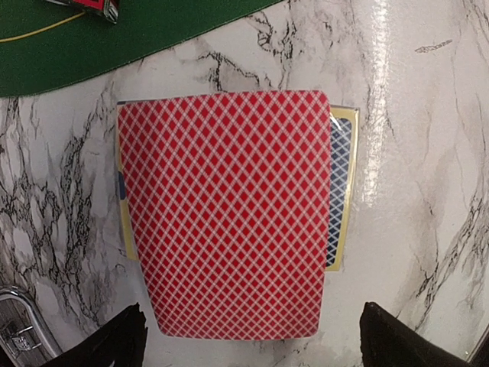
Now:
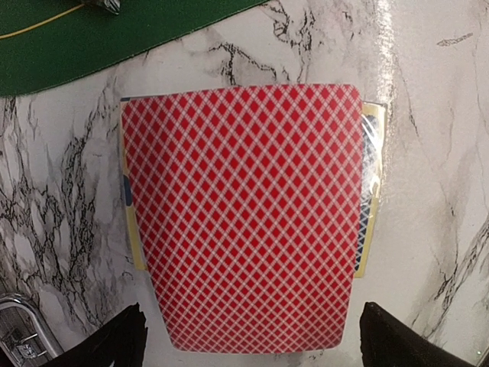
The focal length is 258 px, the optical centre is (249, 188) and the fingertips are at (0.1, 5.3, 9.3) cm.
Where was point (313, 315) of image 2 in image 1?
[289, 302]
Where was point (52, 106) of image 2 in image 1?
[53, 107]
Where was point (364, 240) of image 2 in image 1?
[339, 234]
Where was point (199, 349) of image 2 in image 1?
[184, 335]
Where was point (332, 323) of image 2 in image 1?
[308, 311]
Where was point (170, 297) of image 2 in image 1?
[157, 282]
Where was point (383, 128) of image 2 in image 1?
[356, 130]
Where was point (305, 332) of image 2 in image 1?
[282, 319]
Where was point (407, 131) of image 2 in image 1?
[383, 134]
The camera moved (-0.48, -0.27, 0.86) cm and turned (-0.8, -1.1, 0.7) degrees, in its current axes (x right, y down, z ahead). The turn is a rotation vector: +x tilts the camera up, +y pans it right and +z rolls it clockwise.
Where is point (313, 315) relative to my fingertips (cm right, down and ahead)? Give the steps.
Same point in image 1: (289, 302)
Lens distortion: too large to triangulate
Depth ≈ 7.5 cm
Right of the camera ≈ 2.1 cm
Down from the camera ≈ 4.1 cm
Offset = (right, down, depth) − fingertips = (2.1, 4.1, 7.5) − (0.1, 5.3, 9.3) = (2.0, -1.2, -1.8) cm
Would closing now pinch that exact spot? maybe
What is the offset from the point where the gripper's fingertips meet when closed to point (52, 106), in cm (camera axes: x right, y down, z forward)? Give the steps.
Same point in image 1: (53, 107)
Lens distortion: too large to triangulate
Depth ≈ 9.6 cm
Right of the camera ≈ -9.6 cm
Down from the camera ≈ -4.0 cm
Offset = (right, down, depth) − fingertips = (-9.6, -4.0, 9.6) − (0.1, 5.3, 9.3) = (-9.7, -9.3, 0.3) cm
Would closing now pinch that exact spot? no
